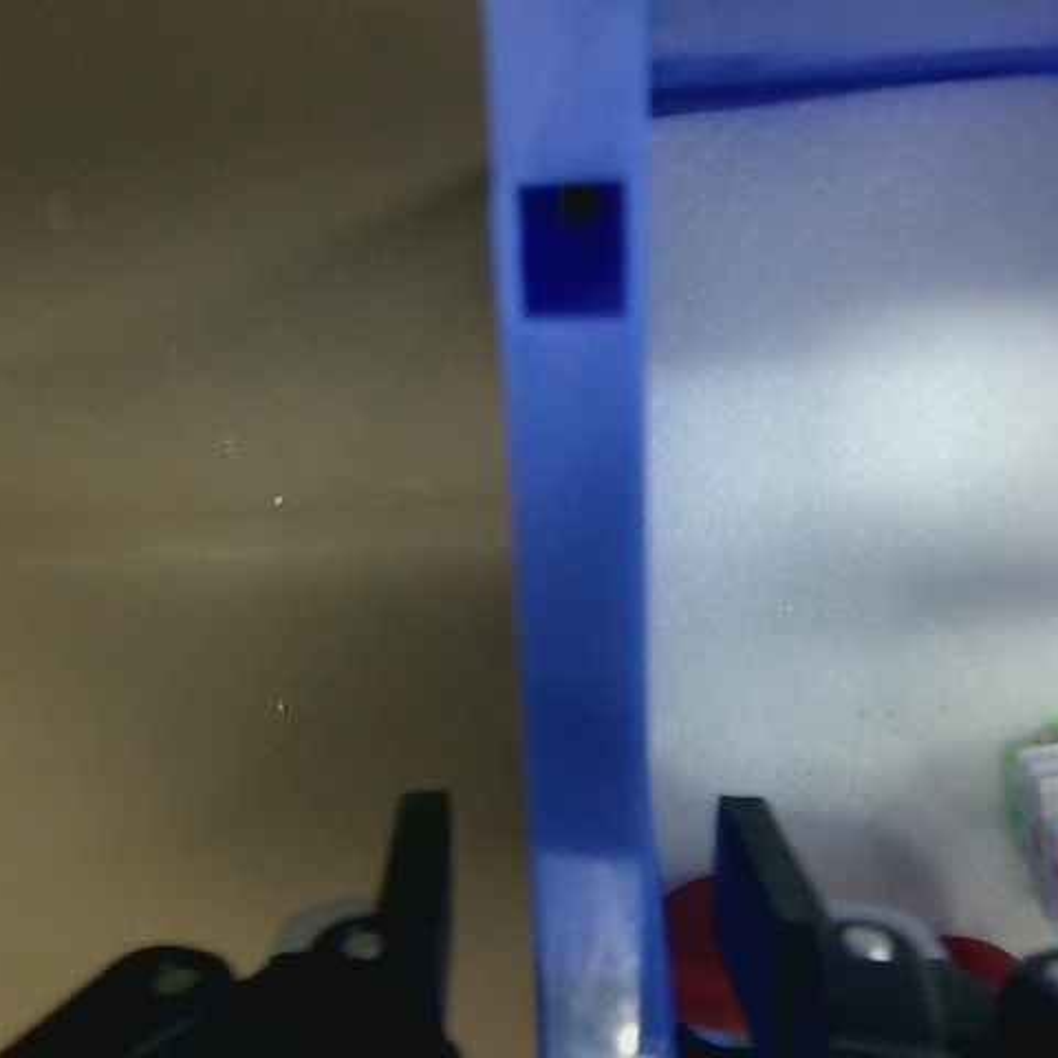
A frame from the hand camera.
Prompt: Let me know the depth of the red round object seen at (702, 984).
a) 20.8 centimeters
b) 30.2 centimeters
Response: a)

